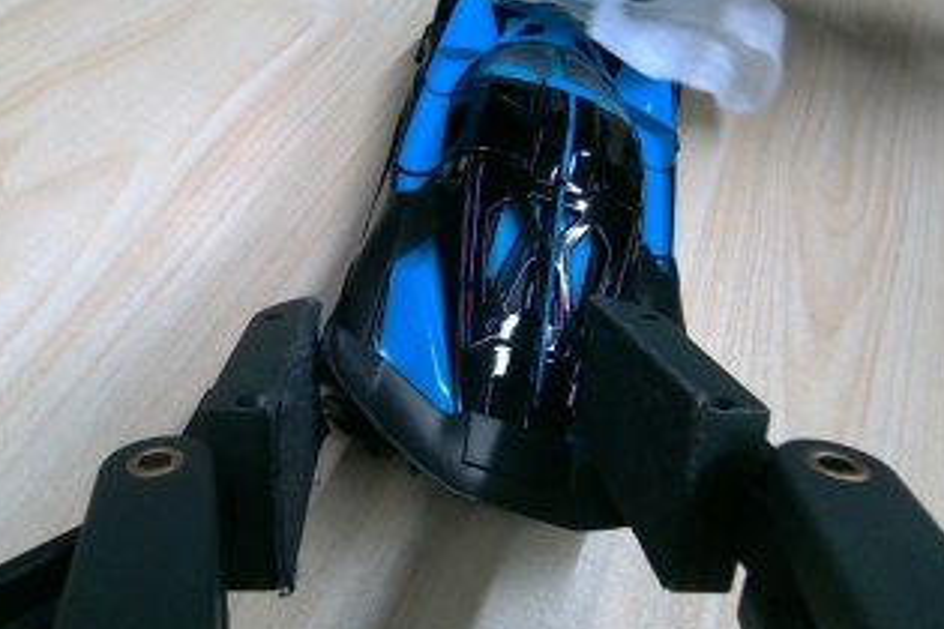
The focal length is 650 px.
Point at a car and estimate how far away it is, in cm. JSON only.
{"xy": [519, 226], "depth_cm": 10.3}
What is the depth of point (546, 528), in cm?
12.4
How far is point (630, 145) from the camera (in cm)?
12.1
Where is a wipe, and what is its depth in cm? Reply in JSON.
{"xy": [696, 37], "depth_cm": 16.9}
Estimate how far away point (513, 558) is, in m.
0.119
